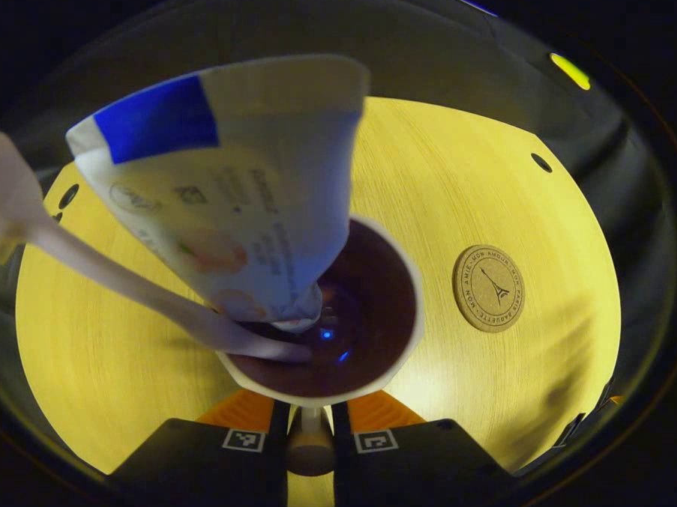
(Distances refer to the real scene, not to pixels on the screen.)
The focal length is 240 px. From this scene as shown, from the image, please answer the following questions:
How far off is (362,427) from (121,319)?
216 mm

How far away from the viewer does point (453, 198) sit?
0.222 metres

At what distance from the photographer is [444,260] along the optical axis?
193mm

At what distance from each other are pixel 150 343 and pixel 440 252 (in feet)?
0.857

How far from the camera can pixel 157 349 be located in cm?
13.7

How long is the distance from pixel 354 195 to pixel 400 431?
197 mm

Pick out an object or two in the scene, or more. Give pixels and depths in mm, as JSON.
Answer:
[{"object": "cup", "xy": [404, 341], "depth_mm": 73}, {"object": "worktop", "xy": [449, 183], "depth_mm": 229}]

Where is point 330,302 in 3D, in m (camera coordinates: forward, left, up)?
(0.144, 0.005, -0.034)

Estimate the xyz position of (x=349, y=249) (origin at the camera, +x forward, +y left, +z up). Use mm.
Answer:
(100, -5, 2)

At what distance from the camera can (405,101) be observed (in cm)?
29.5

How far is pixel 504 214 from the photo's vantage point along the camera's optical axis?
0.225m

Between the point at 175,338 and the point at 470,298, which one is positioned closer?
the point at 175,338

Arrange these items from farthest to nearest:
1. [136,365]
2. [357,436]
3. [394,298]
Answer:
[136,365] > [394,298] > [357,436]

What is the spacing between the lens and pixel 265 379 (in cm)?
6.8

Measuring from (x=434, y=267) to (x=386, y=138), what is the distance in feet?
0.574

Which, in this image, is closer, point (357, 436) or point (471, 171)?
point (357, 436)

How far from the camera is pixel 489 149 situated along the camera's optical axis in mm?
274

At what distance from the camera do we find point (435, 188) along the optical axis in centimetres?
22.4
